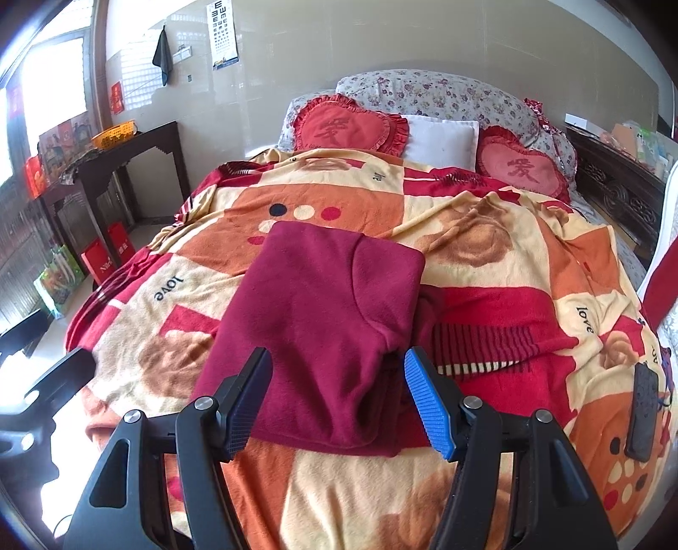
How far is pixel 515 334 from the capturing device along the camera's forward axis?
0.255 meters

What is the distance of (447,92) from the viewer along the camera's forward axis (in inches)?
29.66

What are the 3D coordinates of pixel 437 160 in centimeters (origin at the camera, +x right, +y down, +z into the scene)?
(32.2, -41.0, 75.3)

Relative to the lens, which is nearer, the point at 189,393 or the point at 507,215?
the point at 189,393

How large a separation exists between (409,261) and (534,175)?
0.830 metres

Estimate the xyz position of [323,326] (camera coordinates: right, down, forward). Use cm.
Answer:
(-1.4, 3.6, 22.6)

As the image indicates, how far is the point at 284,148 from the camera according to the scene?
3.331 feet

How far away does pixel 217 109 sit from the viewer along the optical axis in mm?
1215

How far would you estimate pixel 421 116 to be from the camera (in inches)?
31.35

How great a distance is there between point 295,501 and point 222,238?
39.1 centimetres

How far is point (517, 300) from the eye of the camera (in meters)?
0.285

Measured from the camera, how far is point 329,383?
18.3cm

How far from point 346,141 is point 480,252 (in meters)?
0.650

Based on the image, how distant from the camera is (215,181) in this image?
534mm

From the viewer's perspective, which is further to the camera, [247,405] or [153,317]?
[153,317]

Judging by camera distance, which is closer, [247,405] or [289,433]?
[247,405]

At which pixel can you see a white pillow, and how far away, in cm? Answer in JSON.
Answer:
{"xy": [440, 139], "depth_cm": 75.2}

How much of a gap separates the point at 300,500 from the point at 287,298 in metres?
0.186

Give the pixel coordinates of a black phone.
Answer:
(645, 415)

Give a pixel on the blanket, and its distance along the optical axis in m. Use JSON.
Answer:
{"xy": [509, 263], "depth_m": 0.318}
